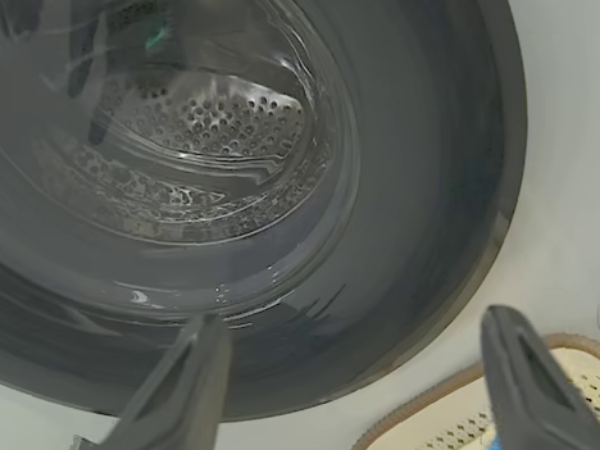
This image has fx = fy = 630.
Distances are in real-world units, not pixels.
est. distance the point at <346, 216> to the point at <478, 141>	11.8 centimetres
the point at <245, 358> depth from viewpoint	52.1 centimetres
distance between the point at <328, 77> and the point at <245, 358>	23.9 centimetres
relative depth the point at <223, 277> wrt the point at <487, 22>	20.9 centimetres
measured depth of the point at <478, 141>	37.9 centimetres
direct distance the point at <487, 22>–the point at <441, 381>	34.2 centimetres
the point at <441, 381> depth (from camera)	56.7 centimetres
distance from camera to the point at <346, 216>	46.1 centimetres
